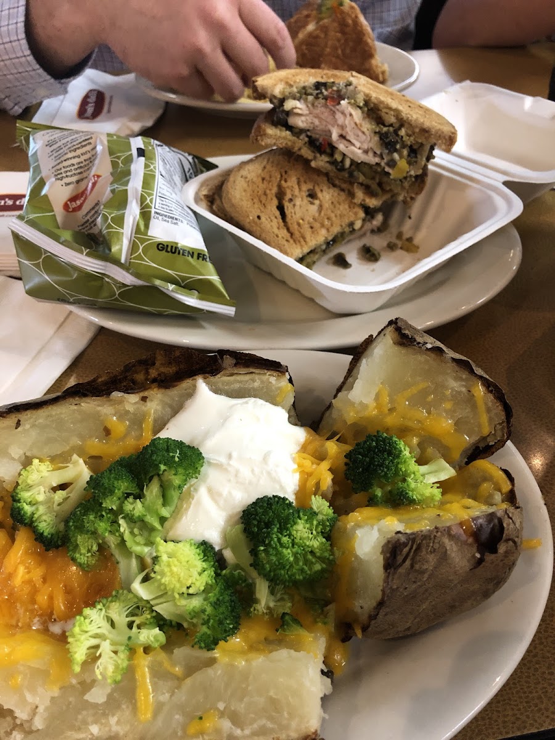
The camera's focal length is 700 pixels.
What length does the green chip bag have in centimeters? Just the number. 15
Tell me how wide the green chip bag is. (Unit: centimeters) Just the number. 10
Held next to each other, which is bigger, the sandwich half @ 351,128 or the large white plate @ 311,320? large white plate
